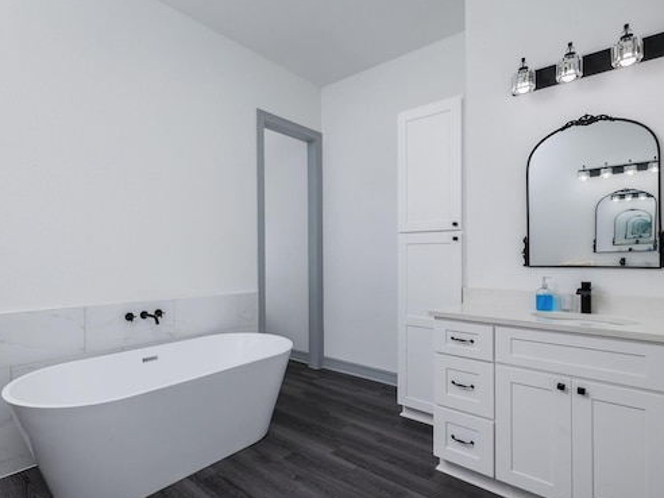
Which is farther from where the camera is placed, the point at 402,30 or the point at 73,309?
the point at 402,30

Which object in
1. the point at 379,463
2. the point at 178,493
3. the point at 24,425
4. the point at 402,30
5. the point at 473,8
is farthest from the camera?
the point at 402,30

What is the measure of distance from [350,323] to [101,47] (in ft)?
9.31

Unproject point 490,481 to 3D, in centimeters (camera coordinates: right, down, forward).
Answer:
(77, 114, 186)

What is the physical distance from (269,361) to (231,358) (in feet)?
1.85

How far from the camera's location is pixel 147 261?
7.69ft

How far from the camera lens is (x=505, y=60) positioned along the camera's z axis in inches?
91.2

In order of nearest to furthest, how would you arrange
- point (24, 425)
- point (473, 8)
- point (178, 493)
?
point (24, 425) < point (178, 493) < point (473, 8)

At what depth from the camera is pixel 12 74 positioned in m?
1.82

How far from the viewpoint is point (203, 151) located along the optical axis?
2708mm

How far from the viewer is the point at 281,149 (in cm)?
416

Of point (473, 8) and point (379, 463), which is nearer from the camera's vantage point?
point (379, 463)

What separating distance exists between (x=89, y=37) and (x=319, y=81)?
209 cm

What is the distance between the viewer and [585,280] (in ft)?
6.80

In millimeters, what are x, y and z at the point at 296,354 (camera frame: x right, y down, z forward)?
(-405, 1152, 3994)

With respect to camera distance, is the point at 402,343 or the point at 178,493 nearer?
the point at 178,493

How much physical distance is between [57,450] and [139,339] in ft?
3.01

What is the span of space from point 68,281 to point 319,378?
2.26m

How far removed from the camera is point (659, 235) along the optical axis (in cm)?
188

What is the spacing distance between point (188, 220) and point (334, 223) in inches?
59.5

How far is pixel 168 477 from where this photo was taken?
1728mm

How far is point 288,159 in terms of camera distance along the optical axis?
13.5ft

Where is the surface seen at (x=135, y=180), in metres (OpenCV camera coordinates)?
(-1.26, -0.44, 2.29)
